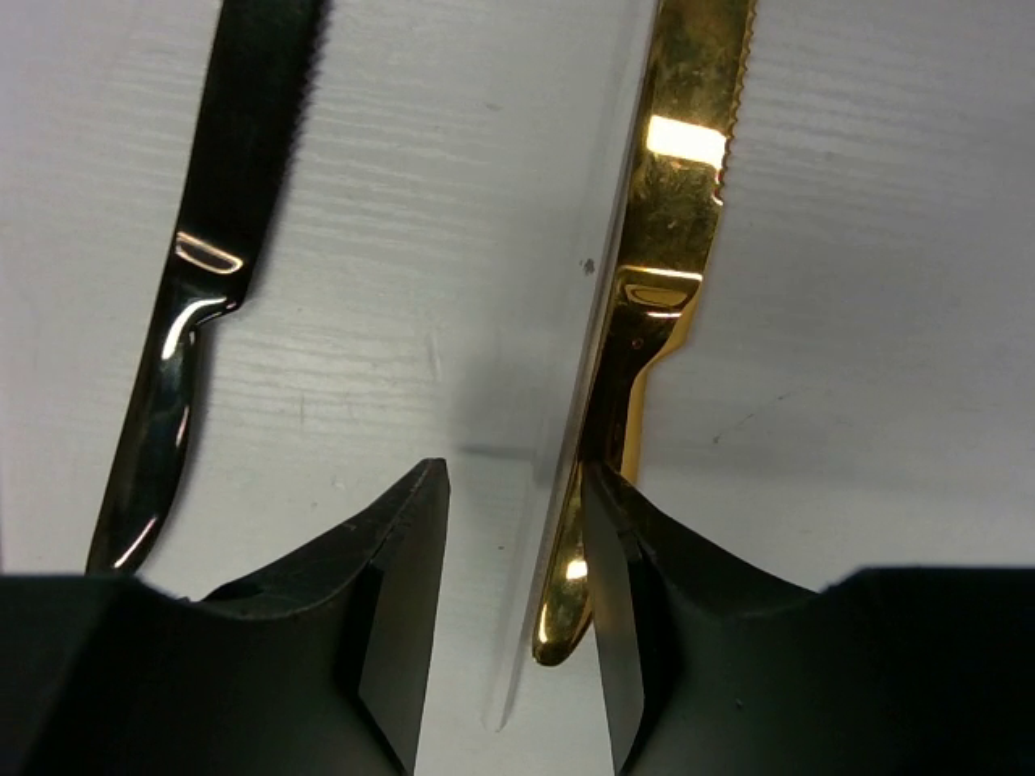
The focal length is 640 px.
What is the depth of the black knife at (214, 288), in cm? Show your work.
Actual size ≈ 1.9 cm
Opposite edges: (162, 276), (245, 296)
Size in pixels = √((245 - 162)² + (296 - 276)²) = 85 px
Distance from the camera = focal length × actual size / size in pixels = 640 × 1.9 / 85 = 14.3 cm
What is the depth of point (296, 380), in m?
0.155
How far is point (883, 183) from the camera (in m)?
0.127
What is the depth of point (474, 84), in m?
0.125
